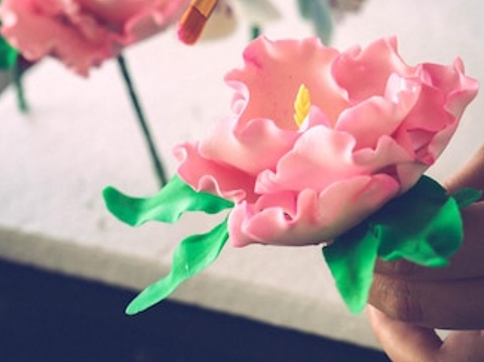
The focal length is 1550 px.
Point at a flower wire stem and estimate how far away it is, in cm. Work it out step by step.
Position in the image: (143, 122)
Edge pixels: (119, 55), (164, 186)
Apparent size = √((164 - 119)² + (186 - 55)²) = 139 px
Actual size ≈ 6.2 cm
Distance = focal length × actual size / apparent size = 1550 × 6.2 / 139 = 69.1 cm
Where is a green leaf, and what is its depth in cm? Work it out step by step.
Position in the image: (398, 238)
Edge pixels: (333, 278), (477, 190)
Apparent size = √((477 - 333)² + (278 - 190)²) = 169 px
Actual size ≈ 5.0 cm
Distance = focal length × actual size / apparent size = 1550 × 5.0 / 169 = 45.9 cm
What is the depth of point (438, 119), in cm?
47.0
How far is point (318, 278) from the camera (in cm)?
64.1
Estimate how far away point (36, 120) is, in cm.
77.8
